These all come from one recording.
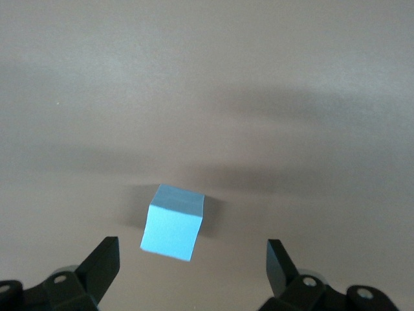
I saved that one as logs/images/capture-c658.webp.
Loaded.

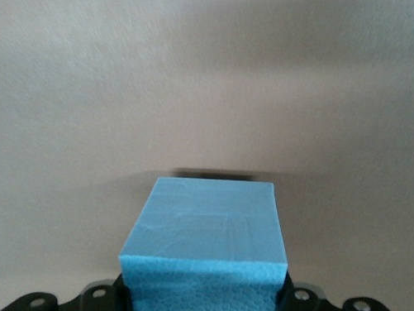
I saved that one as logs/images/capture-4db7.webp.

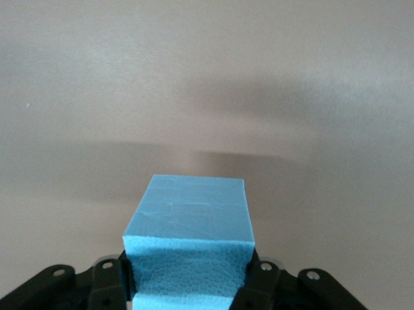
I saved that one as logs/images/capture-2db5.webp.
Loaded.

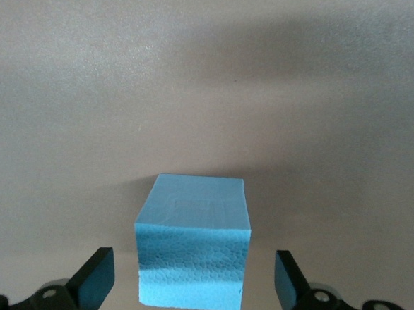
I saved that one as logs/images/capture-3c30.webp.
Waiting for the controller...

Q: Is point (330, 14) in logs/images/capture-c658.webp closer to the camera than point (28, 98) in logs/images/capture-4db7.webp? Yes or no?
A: No.
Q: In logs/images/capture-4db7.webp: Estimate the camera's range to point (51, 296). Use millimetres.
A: 115
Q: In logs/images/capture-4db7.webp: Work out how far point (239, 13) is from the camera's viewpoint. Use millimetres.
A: 148
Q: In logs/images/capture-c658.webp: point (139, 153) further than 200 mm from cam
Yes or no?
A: Yes.
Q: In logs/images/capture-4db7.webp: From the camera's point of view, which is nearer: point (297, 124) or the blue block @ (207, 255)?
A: blue block @ (207, 255)
